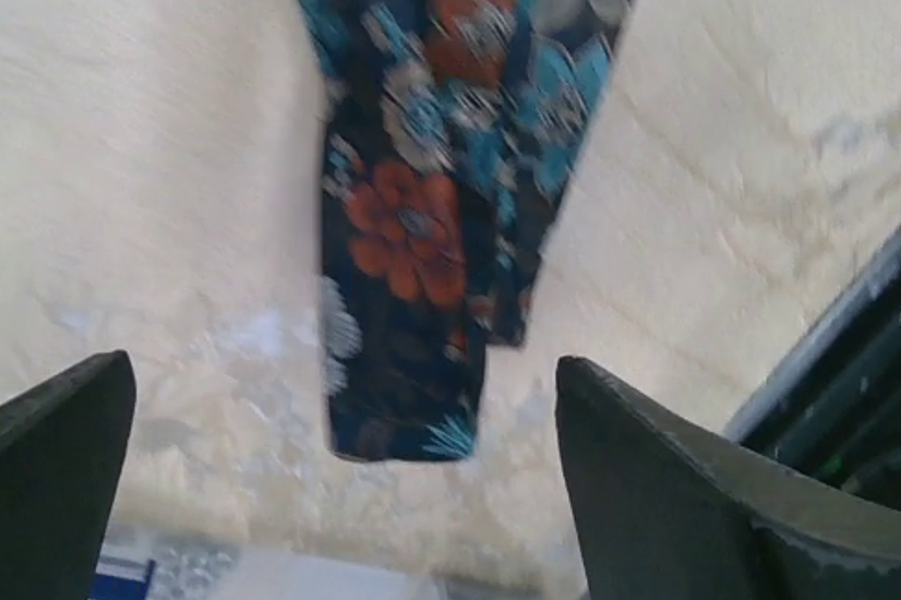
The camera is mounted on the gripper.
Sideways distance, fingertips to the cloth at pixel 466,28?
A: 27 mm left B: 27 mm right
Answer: B
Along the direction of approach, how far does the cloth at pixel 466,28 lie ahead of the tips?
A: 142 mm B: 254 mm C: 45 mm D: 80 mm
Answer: D
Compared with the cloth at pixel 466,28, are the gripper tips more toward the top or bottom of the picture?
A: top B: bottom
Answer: B
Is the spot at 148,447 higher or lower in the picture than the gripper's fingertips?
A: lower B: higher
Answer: A
